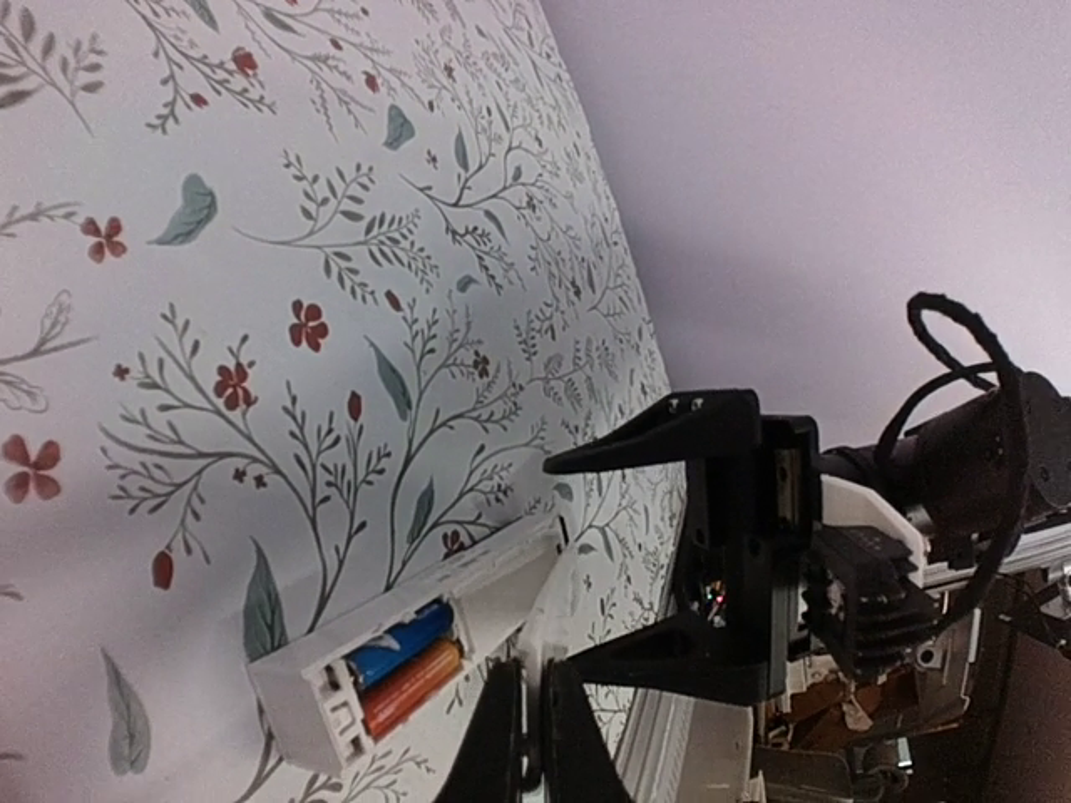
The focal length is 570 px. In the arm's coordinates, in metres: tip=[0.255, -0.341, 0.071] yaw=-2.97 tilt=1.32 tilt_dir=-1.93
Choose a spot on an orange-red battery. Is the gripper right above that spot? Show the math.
Orange-red battery: at (389, 703)
Where the gripper would land: (337, 681)
Gap right in the picture ≈ 0.018 m
Gap up in the picture ≈ -0.004 m
Picture right, in the arm's axes = (cos(yaw), sin(yaw)) = (cos(-2.97), sin(-2.97)) = (-0.985, -0.171)
Picture up, in the arm's axes = (-sin(yaw), cos(yaw)) = (0.171, -0.985)
Move = gap right · picture right + gap up · picture up = 0.018 · (-0.985, -0.171) + (-0.004) · (0.171, -0.985) = (-0.018, 0.001) m
Goal = tip + move = (0.255, -0.341) + (-0.018, 0.001) = (0.237, -0.340) m
Length of the move = √((-0.018)² + 0.001²) = 0.018 m
Lined up (within 0.02 m)? 0.018 < 0.02, so yes
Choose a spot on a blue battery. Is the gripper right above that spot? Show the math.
Blue battery: at (407, 639)
Where the gripper would land: (337, 681)
Gap right in the picture ≈ 0.024 m
Gap up in the picture ≈ 0.013 m
Picture right, in the arm's axes = (cos(yaw), sin(yaw)) = (cos(-2.97), sin(-2.97)) = (-0.985, -0.171)
Picture up, in the arm's axes = (-sin(yaw), cos(yaw)) = (0.171, -0.985)
Move = gap right · picture right + gap up · picture up = 0.024 · (-0.985, -0.171) + 0.013 · (0.171, -0.985) = (-0.021, -0.017) m
Goal = tip + move = (0.255, -0.341) + (-0.021, -0.017) = (0.234, -0.358) m
Length of the move = √((-0.021)² + (-0.017)²) = 0.027 m
Lined up (within 0.02 m)? 0.027 ≥ 0.02, so no
